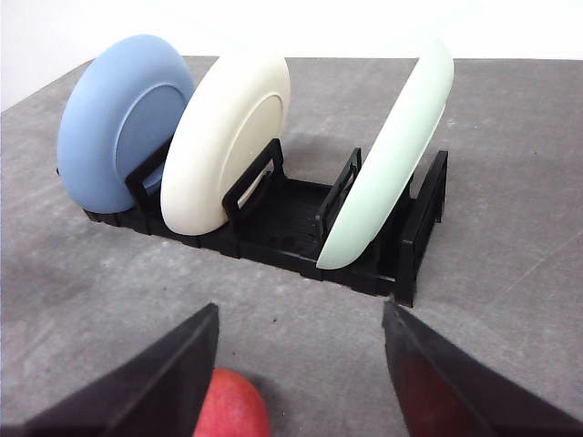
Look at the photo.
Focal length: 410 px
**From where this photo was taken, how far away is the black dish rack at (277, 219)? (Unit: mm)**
452 mm.

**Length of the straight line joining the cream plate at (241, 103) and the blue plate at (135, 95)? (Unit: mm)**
133 mm.

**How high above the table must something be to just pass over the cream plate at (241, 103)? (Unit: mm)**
183 mm.

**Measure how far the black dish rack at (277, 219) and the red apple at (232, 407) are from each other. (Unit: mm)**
235 mm.

